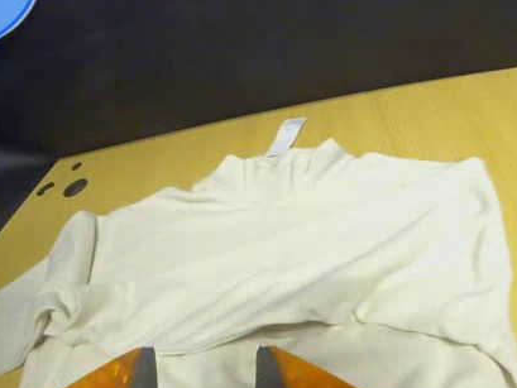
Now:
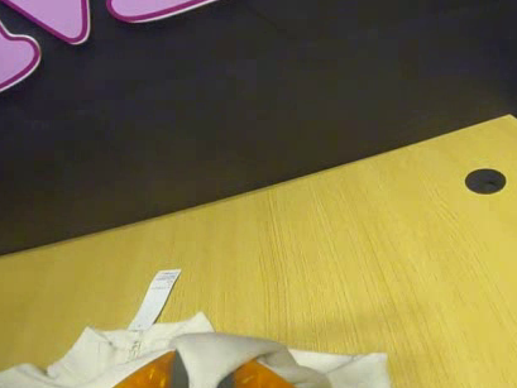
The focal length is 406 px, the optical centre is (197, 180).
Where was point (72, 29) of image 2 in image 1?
out of view
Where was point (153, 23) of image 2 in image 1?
out of view
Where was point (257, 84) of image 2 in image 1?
out of view
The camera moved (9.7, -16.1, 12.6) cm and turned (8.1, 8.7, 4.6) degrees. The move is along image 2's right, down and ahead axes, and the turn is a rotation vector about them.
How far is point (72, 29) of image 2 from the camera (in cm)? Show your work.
Match in image 1: out of view, so can't triangulate
Depth ≈ 40.7 cm
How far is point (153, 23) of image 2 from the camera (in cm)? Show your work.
Match in image 1: out of view, so can't triangulate
Depth ≈ 42.4 cm
